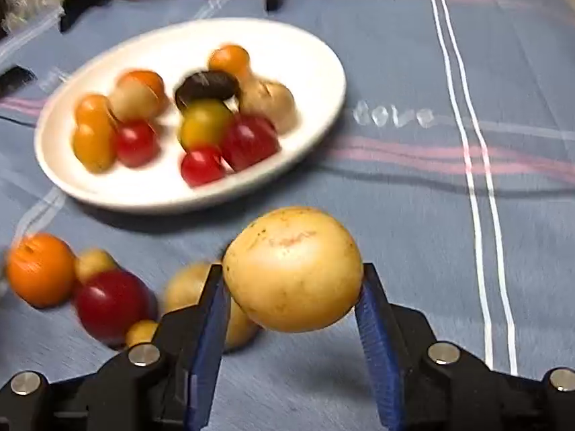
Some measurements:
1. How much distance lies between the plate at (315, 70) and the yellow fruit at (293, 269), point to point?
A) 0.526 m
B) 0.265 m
B
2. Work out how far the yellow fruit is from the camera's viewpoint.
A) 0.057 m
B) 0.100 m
B
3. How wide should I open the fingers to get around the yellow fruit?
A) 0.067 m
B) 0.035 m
B
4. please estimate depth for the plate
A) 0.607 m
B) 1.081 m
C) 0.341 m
C
